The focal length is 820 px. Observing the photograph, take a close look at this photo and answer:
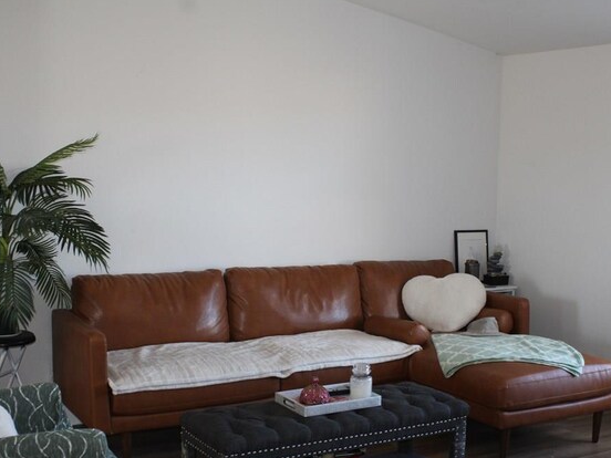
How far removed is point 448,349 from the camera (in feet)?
14.4

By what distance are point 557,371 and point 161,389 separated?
6.46 ft

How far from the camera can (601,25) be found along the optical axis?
4.80 m

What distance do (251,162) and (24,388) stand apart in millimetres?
2418

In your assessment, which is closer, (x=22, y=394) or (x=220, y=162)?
(x=22, y=394)

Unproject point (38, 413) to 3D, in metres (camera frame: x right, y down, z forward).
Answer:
(-0.93, 0.64, 2.88)

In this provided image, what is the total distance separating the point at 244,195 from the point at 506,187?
2.09m

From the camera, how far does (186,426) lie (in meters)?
3.24

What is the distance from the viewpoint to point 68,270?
4.48 m

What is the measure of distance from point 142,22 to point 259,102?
85cm

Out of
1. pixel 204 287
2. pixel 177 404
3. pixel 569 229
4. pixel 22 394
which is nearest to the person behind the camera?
pixel 22 394

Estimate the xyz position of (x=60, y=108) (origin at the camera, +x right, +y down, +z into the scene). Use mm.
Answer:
(-1315, -644, 4426)

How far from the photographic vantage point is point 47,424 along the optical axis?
2894mm

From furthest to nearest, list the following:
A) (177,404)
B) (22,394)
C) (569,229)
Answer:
1. (569,229)
2. (177,404)
3. (22,394)

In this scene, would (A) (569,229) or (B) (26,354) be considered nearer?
(B) (26,354)

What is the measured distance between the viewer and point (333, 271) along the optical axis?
5143 millimetres

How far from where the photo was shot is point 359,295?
5184mm

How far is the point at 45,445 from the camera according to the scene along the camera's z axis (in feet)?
7.53

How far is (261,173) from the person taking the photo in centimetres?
506

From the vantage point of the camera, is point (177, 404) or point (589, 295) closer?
point (177, 404)

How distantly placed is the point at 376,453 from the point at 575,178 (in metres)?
2.37

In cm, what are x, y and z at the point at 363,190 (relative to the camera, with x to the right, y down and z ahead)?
(39, -25, 547)

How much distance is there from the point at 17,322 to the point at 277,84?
2155mm
